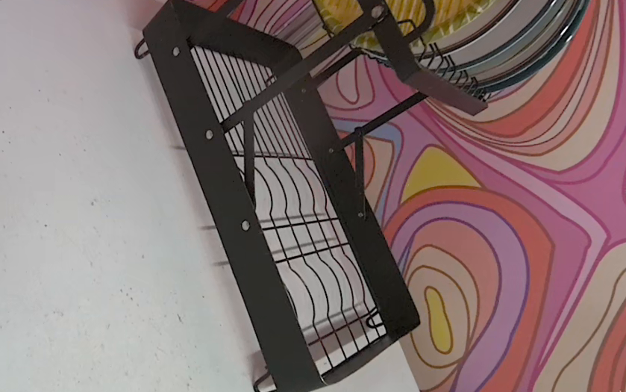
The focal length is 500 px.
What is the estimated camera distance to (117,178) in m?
0.440

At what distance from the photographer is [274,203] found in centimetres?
61.7

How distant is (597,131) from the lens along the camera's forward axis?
725 mm

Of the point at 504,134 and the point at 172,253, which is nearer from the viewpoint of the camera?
the point at 172,253

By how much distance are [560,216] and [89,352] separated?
0.622 m

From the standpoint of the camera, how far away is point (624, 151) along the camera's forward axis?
0.710 m

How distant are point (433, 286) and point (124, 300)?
53.5 cm

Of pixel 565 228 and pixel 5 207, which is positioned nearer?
pixel 5 207

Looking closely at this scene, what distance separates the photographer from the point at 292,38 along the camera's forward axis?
0.947 meters

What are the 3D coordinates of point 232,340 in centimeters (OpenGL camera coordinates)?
(-7.9, -13.1, -47.4)

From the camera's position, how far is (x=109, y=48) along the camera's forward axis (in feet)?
1.687

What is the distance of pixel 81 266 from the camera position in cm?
36.6

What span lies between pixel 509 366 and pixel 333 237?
0.972ft

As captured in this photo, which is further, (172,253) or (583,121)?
(583,121)

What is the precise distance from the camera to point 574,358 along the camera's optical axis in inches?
28.40

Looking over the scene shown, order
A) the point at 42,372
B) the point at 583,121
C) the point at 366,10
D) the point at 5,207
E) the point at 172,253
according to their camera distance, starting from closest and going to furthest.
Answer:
the point at 42,372, the point at 5,207, the point at 366,10, the point at 172,253, the point at 583,121

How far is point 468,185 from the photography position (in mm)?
793

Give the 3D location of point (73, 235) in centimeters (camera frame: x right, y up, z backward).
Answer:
(-19.3, -3.0, -37.3)

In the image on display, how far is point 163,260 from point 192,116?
0.474 feet

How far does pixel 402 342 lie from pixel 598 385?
0.244m

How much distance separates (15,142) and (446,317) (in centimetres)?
64.5

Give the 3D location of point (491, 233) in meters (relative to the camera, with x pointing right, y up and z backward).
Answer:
(0.238, -0.052, -0.775)

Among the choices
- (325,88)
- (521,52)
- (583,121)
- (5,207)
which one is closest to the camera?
(5,207)
